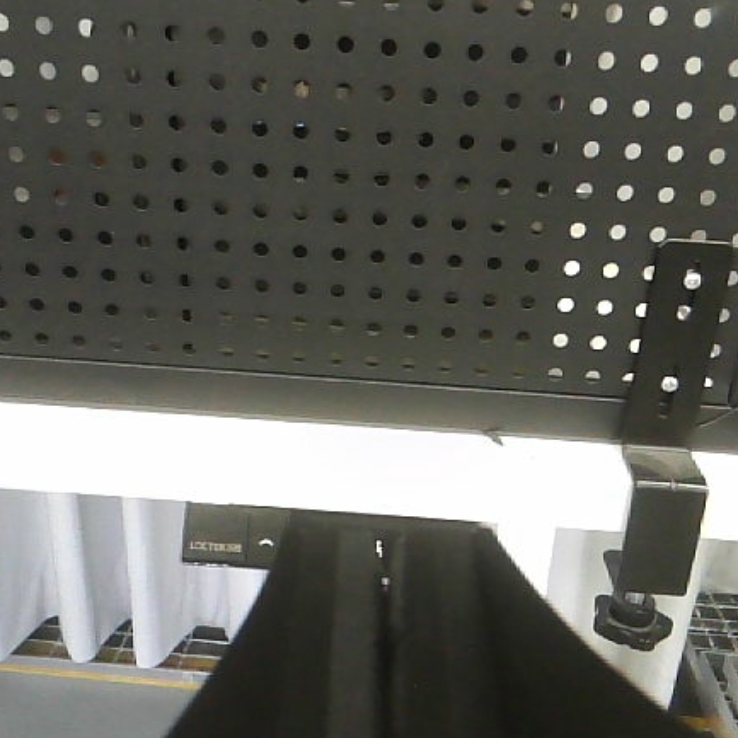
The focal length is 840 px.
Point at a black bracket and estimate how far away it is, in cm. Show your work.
Location: (653, 563)
Endpoints: (636, 647), (697, 241)
Size in pixels = sqrt((697 - 636)^2 + (647 - 241)^2) = 411 px
Actual size ≈ 18.1 cm
Depth = focal length * actual size / size in pixels = 840 * 18.1 / 411 = 37.0 cm
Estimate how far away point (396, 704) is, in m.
0.078
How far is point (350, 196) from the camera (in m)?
0.337
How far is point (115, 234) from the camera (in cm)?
35.0
